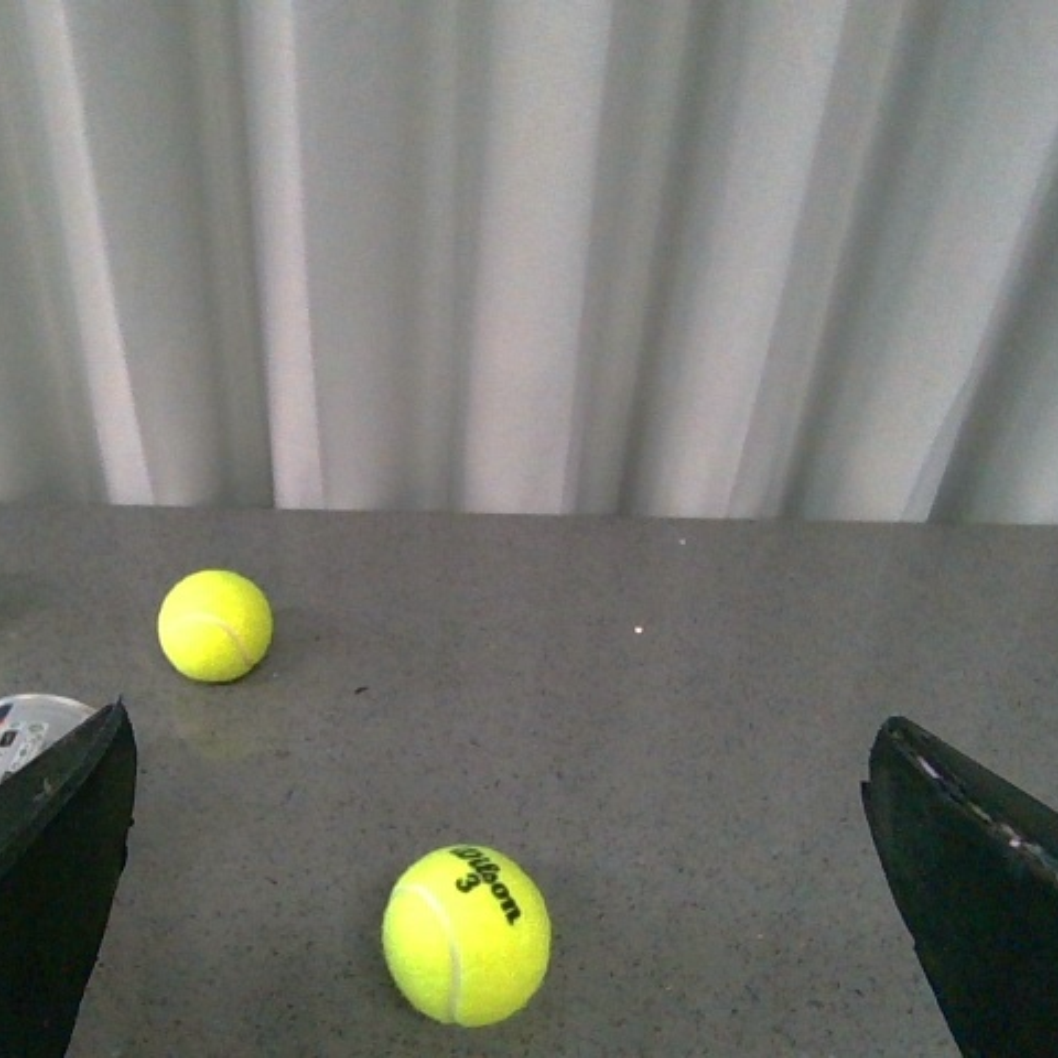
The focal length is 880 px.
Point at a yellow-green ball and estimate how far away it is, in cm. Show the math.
Pixel: (463, 933)
Edges: (382, 936), (552, 936)
Size in the image = 552 − 382 = 170 px
Actual size ≈ 6.4 cm
Distance from the camera = focal length × actual size / size in the image = 880 × 6.4 / 170 = 33.1 cm
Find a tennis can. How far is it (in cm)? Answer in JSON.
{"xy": [3, 748], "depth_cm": 38.9}
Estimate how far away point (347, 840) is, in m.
0.437
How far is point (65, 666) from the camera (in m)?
0.554
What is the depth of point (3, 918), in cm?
7.5
